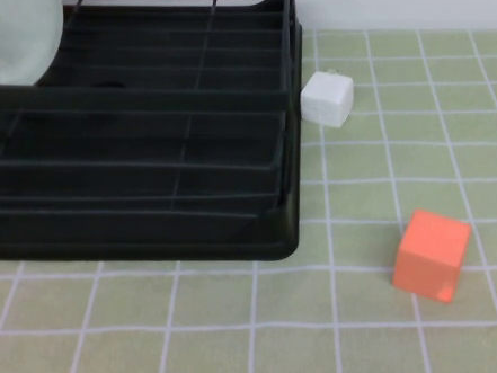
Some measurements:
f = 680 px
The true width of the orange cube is 3.9 cm.
